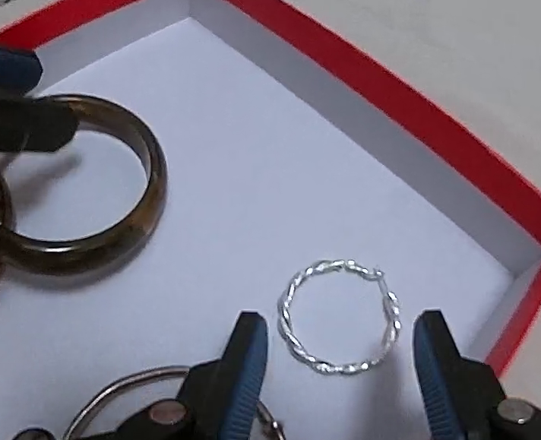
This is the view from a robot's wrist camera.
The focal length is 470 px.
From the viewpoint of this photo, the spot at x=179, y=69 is 19 centimetres away.
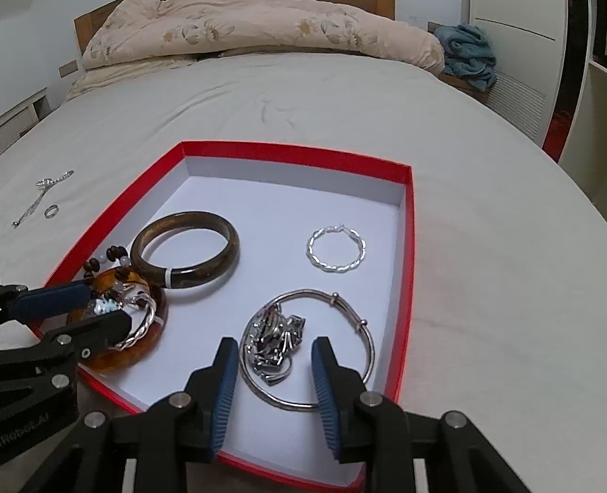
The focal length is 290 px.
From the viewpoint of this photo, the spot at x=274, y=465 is 10 centimetres away.
